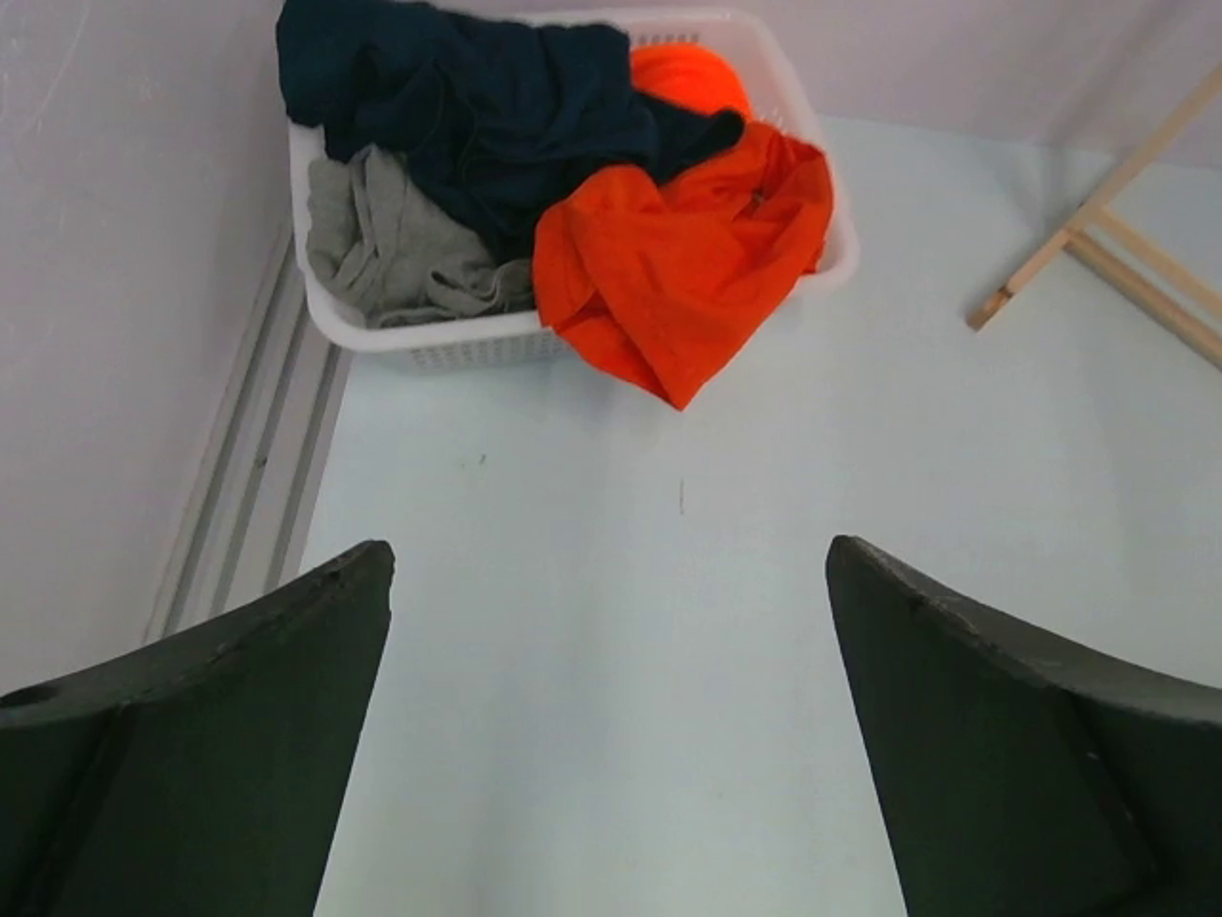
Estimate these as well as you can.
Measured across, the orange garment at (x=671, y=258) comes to 122 mm.
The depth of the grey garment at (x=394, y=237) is 433 mm.
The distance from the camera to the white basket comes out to 429 mm.
